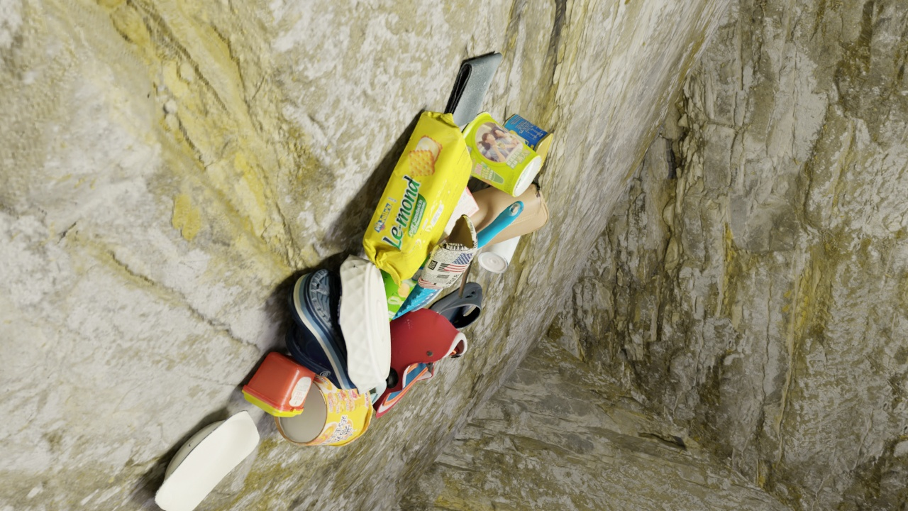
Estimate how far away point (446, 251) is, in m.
0.995
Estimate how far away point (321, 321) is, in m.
0.908
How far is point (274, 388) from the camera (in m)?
0.922
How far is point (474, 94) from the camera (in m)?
0.976
